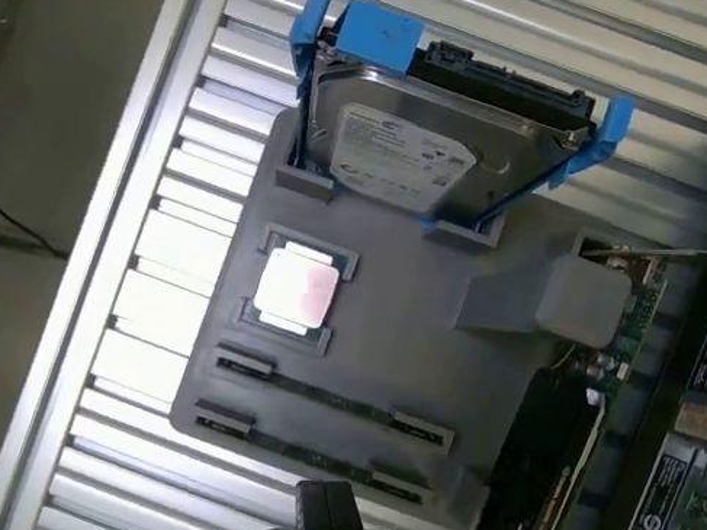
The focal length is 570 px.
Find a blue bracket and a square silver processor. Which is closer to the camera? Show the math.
Blue bracket: pixel (598, 148), depth ≈ 19.2 cm
Square silver processor: pixel (299, 280), depth ≈ 33.1 cm
Depths: 19.2 < 33.1
Answer: blue bracket
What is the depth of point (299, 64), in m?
0.210
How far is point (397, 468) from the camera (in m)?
0.342
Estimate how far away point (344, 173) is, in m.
0.307
